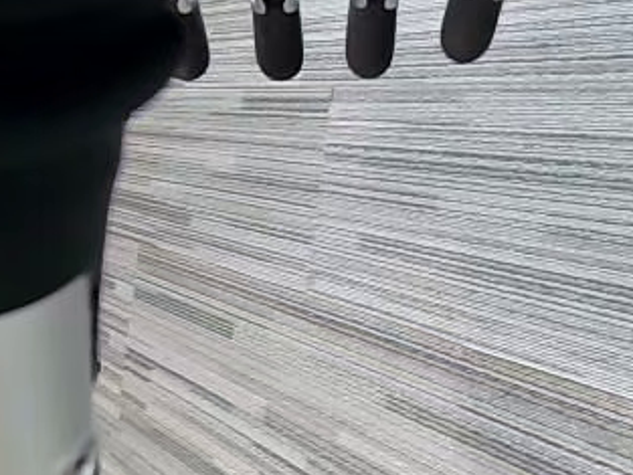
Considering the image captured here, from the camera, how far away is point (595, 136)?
2.065 feet

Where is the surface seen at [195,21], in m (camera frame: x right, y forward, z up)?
(-0.032, 0.165, 0.058)

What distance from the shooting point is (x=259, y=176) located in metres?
0.93

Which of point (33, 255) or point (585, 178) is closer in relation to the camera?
point (33, 255)

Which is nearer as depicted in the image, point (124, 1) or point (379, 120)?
point (124, 1)

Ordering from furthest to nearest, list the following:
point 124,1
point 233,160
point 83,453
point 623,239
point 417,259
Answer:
1. point 233,160
2. point 417,259
3. point 623,239
4. point 83,453
5. point 124,1

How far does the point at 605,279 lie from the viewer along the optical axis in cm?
62.4

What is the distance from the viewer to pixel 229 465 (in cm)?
96.4

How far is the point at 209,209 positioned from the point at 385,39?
2.784 ft

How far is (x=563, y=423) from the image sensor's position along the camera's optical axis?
646 mm

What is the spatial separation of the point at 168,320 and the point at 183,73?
904 millimetres

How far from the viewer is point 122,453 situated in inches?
45.19

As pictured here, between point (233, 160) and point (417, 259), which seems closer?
point (417, 259)

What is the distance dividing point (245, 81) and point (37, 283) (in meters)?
0.93

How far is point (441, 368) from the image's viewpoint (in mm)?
734

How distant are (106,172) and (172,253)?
3.364 ft

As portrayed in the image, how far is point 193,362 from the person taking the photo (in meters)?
1.02

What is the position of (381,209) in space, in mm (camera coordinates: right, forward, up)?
(79, 791, 36)

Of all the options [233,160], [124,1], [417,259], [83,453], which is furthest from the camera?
[233,160]

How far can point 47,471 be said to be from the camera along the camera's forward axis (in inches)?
2.91

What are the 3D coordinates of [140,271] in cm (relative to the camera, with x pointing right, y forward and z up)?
(-31.6, 112.5, -6.2)

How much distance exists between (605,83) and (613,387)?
28.0 centimetres

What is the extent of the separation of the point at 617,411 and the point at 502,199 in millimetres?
222
